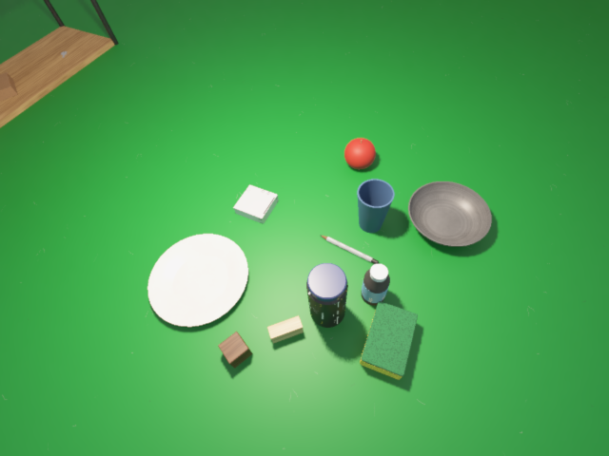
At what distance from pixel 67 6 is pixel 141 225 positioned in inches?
52.86

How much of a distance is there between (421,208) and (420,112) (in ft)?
1.153

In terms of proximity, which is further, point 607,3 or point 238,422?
point 607,3

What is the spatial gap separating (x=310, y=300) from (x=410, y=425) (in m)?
0.264

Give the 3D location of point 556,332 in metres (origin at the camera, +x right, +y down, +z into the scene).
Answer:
(0.467, 0.195, 0.634)

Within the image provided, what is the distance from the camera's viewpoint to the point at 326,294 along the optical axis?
543mm

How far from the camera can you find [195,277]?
0.738 metres

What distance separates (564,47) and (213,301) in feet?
4.358

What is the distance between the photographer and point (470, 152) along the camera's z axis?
889 mm

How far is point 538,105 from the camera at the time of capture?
3.176 ft

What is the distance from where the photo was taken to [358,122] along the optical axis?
3.210ft

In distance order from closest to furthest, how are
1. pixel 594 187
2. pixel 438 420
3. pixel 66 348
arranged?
pixel 438 420 → pixel 66 348 → pixel 594 187

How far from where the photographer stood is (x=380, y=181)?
714 mm

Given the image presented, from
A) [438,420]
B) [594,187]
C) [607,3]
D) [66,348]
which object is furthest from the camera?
[607,3]

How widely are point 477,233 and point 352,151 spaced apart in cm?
33.6

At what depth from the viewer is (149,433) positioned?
58.7 centimetres

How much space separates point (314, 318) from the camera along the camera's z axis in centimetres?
64.8

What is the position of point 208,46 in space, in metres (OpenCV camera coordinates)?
(-0.349, -0.665, 1.249)

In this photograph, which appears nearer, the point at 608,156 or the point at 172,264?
the point at 172,264

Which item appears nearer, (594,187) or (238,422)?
(238,422)

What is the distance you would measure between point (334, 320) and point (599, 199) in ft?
2.252

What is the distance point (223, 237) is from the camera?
77.1 centimetres

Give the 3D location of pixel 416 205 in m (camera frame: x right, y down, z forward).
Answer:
(0.257, -0.051, 0.786)
